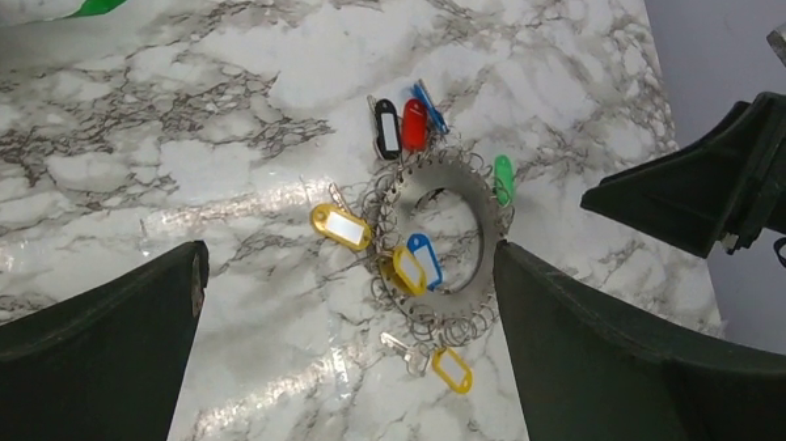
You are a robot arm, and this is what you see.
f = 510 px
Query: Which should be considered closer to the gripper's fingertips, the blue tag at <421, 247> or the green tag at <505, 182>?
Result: the blue tag
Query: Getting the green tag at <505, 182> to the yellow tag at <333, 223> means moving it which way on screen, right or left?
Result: left
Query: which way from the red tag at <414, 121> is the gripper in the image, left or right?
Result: left
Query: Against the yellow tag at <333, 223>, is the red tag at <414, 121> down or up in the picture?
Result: up
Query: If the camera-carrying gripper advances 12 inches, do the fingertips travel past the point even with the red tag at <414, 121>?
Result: yep
